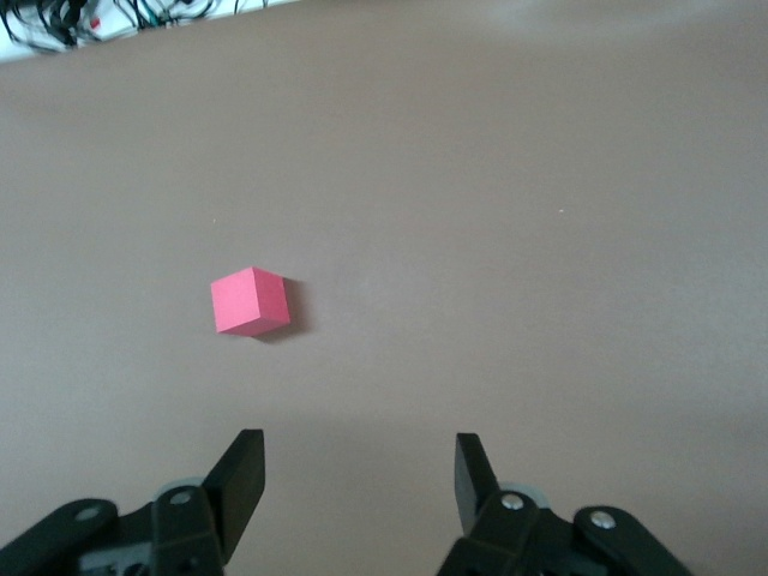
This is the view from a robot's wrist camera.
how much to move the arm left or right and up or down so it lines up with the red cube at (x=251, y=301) Correction is 137 mm left and 23 mm up.
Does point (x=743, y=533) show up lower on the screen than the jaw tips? Yes.
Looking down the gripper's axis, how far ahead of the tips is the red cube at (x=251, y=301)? Looks like 338 mm.
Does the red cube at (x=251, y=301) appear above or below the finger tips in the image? The red cube at (x=251, y=301) appears above the finger tips in the image.
